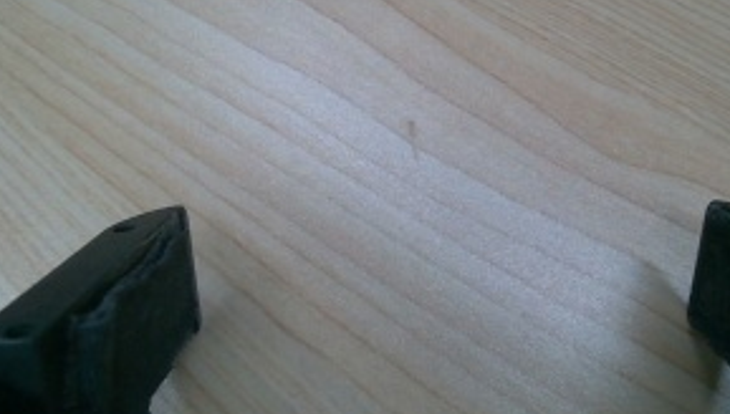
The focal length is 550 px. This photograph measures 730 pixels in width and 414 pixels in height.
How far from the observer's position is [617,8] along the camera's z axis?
0.430 ft

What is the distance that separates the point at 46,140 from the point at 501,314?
0.103m

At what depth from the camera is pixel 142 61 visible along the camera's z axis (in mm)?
130

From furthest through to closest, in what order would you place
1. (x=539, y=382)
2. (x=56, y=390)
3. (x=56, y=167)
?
(x=56, y=167)
(x=539, y=382)
(x=56, y=390)

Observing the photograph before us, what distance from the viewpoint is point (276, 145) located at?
0.119 metres

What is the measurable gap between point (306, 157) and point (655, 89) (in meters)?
0.080

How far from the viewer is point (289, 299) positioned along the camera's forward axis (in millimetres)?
106

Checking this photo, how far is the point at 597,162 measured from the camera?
114 millimetres

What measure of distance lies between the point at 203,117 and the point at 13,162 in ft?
0.133

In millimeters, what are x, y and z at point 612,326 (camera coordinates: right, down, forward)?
(46, 22, 101)

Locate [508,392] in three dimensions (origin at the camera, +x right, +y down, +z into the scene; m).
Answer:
(0.026, 0.033, 0.097)

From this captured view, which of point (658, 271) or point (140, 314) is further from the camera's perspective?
point (658, 271)

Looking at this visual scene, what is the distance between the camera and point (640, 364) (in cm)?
9.8

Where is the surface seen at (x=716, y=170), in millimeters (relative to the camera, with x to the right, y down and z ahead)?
(75, -8, 112)

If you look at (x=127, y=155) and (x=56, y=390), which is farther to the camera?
(x=127, y=155)

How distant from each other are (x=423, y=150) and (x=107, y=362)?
7.4cm

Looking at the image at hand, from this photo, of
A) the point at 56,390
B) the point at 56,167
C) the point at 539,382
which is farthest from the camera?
the point at 56,167

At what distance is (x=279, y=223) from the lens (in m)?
0.112

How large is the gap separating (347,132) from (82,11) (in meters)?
0.075

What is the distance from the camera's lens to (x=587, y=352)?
0.099 meters

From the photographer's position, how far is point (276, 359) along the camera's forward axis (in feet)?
0.333

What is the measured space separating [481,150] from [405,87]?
0.023 m
